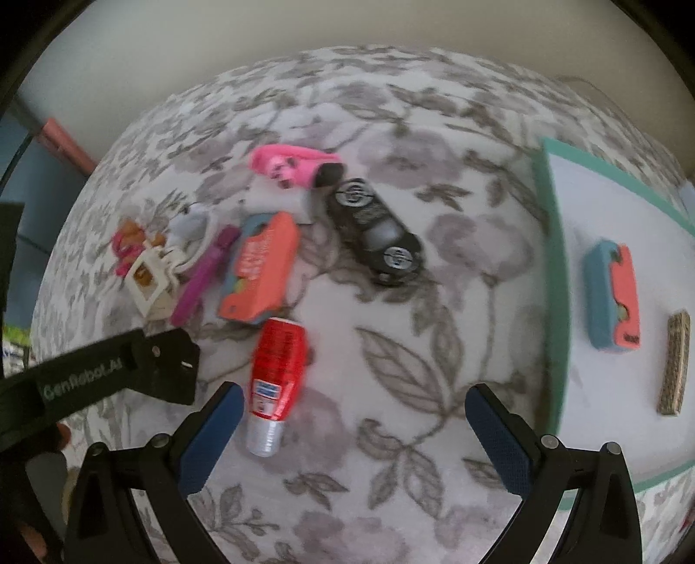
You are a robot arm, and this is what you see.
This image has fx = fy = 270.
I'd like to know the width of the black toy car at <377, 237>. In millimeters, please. The real width of the black toy car at <377, 237> is roughly 29 millimeters.
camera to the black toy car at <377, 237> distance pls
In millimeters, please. From the lens, the black toy car at <377, 237> is about 134 millimeters away.
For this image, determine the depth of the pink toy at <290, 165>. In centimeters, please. The distance between the lens and the pink toy at <290, 165> is 12.9 centimeters.
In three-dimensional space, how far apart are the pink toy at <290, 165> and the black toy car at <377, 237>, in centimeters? From the pink toy at <290, 165> to the black toy car at <377, 237> it is 6.3 centimeters.
